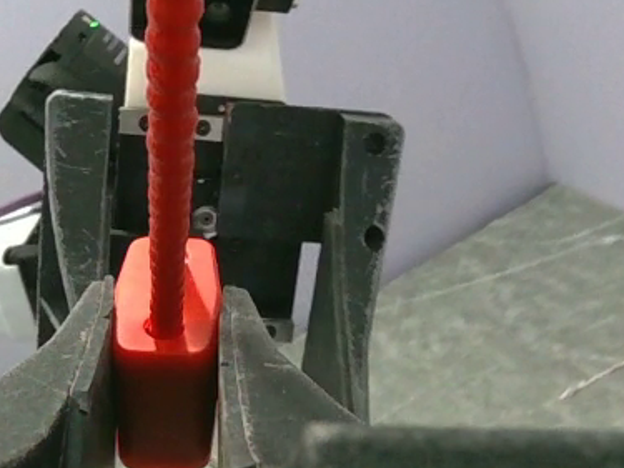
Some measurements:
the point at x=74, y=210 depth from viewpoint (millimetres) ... 225
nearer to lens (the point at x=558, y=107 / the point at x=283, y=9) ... point at x=283, y=9
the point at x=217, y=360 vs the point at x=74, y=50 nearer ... point at x=217, y=360
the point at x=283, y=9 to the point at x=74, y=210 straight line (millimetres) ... 100
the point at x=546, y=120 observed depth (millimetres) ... 926
